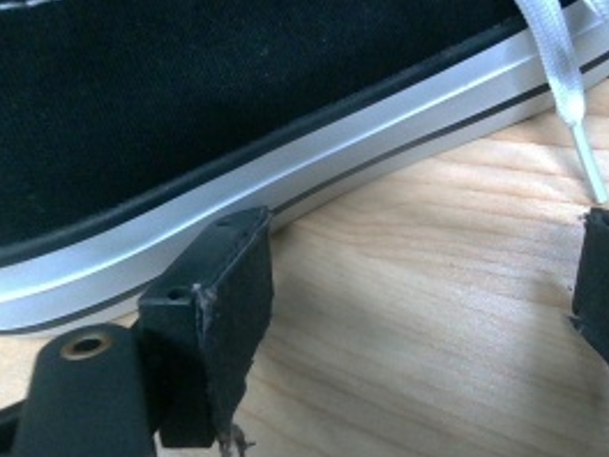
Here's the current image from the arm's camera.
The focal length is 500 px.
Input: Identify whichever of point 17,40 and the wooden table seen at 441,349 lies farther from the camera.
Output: The wooden table seen at 441,349
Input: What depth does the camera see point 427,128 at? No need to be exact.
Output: 11 centimetres
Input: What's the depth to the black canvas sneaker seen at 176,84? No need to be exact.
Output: 8 centimetres
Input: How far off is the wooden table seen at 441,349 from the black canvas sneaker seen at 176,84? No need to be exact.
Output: 7 centimetres
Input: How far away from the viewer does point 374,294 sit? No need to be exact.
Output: 11 centimetres
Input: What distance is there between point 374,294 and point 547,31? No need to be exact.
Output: 7 centimetres
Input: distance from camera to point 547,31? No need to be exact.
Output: 10 centimetres
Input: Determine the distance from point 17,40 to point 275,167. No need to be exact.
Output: 4 centimetres
